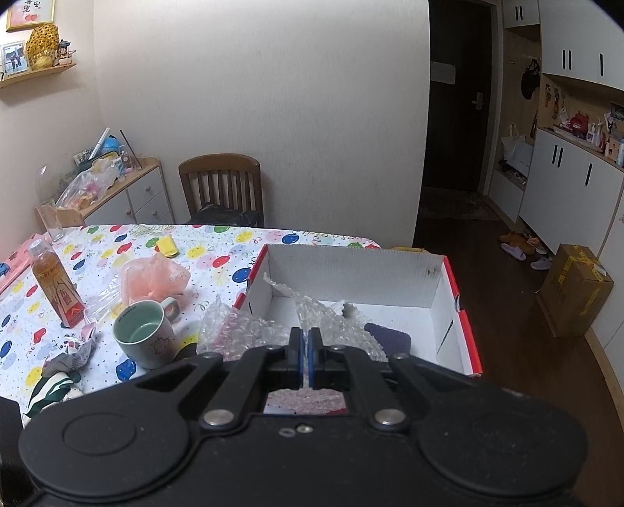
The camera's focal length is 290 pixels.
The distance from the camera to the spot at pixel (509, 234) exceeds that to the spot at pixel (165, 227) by 127 centimetres.
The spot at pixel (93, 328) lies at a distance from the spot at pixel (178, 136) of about 114 centimetres.
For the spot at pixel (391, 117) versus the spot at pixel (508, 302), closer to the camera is the spot at pixel (391, 117).
